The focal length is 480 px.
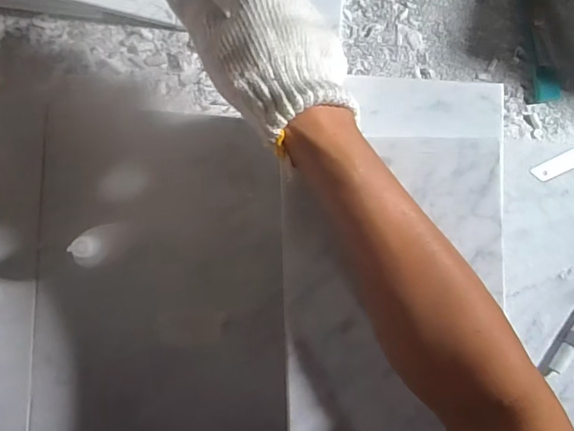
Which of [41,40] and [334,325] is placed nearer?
[334,325]

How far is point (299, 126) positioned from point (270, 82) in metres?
0.03

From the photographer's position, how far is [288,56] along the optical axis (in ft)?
0.91

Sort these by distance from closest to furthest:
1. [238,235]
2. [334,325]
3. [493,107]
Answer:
[334,325]
[493,107]
[238,235]

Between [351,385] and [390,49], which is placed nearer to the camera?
[351,385]

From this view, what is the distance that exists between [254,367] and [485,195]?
9.84 inches

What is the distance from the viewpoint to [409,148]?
0.33m

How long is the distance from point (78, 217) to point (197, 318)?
13.6 centimetres

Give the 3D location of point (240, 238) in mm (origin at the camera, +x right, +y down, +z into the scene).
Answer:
(-40, 20, 437)

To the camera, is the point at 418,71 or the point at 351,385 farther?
the point at 418,71

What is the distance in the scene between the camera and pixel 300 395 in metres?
0.31

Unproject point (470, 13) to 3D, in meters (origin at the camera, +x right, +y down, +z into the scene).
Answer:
(0.186, -0.205, 0.469)

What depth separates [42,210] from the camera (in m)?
0.45

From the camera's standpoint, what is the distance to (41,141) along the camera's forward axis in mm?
451

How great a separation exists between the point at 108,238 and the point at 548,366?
0.43 m

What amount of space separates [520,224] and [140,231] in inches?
14.30

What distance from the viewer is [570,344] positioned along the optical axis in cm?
44.3

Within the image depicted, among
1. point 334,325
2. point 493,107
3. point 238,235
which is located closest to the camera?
point 334,325

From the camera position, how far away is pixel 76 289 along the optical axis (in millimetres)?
445

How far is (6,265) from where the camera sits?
1.463ft

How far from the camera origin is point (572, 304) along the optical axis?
0.45m

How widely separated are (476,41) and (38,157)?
1.395 feet

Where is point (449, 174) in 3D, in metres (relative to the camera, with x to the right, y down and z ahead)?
(0.112, -0.028, 0.321)
